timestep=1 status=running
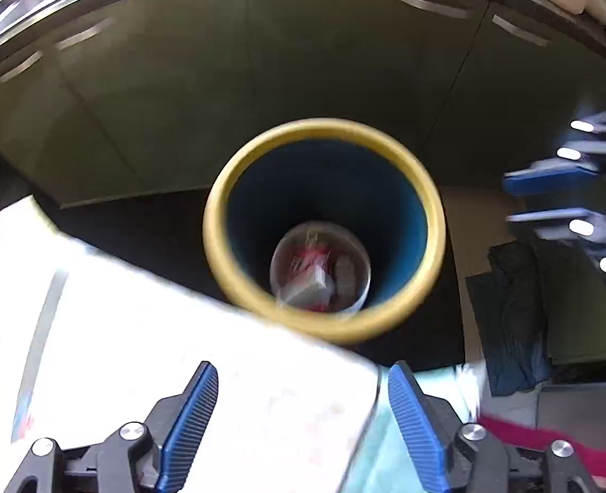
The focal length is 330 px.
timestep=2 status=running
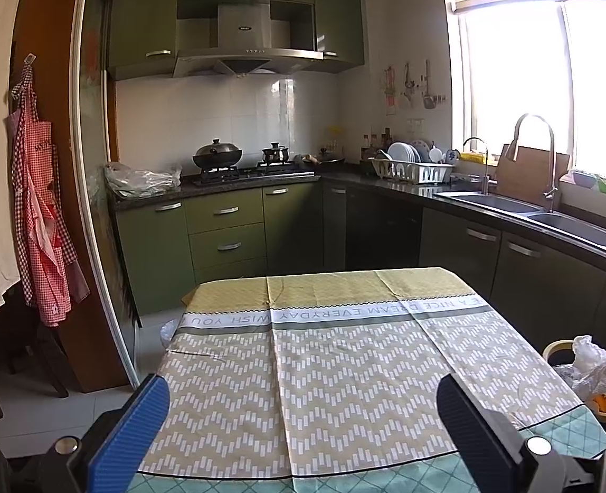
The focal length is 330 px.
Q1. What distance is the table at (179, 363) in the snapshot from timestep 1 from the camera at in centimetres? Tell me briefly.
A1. Depth: 21.0 cm.

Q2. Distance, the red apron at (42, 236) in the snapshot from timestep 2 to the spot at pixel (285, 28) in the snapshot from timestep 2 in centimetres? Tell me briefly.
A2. Looks like 223.6 cm.

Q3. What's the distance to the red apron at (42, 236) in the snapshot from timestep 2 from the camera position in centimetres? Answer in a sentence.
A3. I'd estimate 90.8 cm.

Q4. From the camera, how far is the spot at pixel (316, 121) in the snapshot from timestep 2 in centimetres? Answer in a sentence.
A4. The camera is 250.1 cm from the spot at pixel (316, 121) in the snapshot from timestep 2.

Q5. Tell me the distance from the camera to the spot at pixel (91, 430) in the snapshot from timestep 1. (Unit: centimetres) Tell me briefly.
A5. 18.7 cm, roughly.

